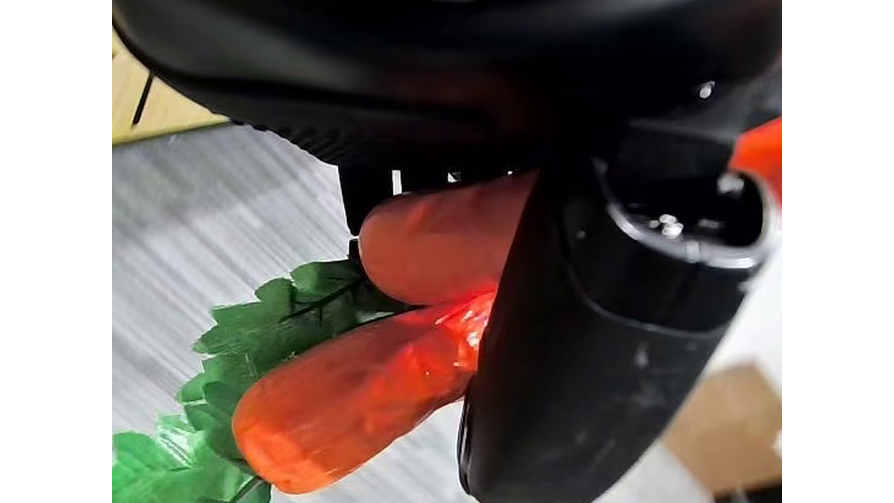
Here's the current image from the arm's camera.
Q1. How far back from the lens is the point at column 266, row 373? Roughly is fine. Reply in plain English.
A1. The point at column 266, row 373 sits about 4 in away.

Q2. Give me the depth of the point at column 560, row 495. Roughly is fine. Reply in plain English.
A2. Somewhere near 3 in.

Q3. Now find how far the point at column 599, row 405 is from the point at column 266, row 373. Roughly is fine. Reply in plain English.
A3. It comes to 4 in.

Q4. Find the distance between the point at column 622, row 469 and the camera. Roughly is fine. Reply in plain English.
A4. I'd say 3 in.

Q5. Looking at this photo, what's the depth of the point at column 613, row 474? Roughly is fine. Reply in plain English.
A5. Estimated at 3 in.

